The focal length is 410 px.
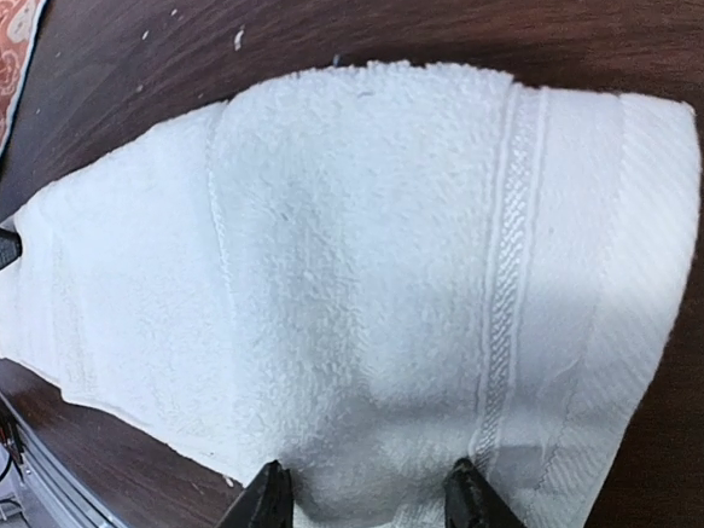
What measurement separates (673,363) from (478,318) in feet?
0.150

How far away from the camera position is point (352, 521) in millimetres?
94

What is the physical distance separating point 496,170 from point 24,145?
0.346 meters

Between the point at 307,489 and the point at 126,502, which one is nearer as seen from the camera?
the point at 307,489

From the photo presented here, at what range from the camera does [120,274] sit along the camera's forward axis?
0.145 metres

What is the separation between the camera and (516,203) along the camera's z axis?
6.6 centimetres

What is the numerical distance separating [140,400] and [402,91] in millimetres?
154

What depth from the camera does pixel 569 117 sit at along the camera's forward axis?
0.061m

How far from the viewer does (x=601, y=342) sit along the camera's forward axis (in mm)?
65

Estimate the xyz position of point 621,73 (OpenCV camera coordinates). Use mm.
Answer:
(56, -40, 66)

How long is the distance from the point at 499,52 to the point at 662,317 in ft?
0.212

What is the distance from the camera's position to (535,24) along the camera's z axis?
0.074 meters

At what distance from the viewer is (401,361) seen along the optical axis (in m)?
0.083

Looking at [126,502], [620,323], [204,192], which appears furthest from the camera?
[126,502]

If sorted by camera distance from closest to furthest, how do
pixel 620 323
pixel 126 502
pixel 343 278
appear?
pixel 620 323, pixel 343 278, pixel 126 502

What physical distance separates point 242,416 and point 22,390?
0.384 metres

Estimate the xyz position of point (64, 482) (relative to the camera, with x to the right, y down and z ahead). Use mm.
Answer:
(-270, 204, 280)

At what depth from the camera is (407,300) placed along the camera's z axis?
8.0 cm

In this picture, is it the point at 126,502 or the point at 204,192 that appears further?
the point at 126,502

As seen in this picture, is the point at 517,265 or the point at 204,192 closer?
the point at 517,265

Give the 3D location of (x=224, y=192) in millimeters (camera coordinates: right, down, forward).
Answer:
(-31, -17, 94)

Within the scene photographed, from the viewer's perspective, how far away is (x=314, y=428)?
0.092 metres
